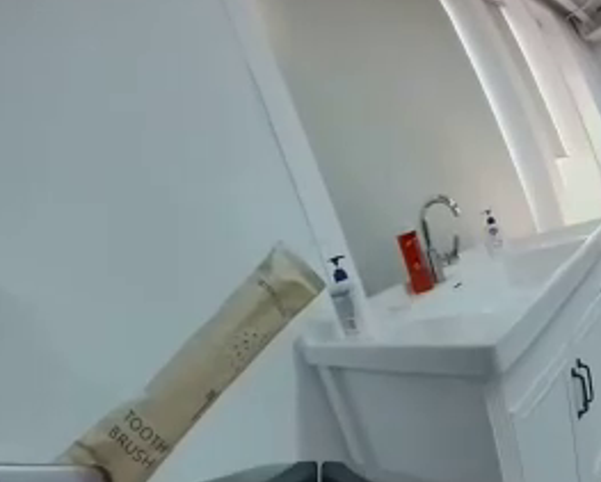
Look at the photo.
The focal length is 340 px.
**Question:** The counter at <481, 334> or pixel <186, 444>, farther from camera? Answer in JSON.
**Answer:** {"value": "pixel <186, 444>"}

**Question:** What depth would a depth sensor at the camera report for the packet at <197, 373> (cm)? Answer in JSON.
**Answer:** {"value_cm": 18.2}

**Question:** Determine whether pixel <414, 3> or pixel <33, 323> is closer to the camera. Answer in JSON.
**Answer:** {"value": "pixel <33, 323>"}

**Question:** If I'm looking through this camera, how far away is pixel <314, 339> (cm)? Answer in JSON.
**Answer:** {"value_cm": 80.5}

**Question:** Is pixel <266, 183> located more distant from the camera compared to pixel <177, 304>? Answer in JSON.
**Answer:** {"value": true}

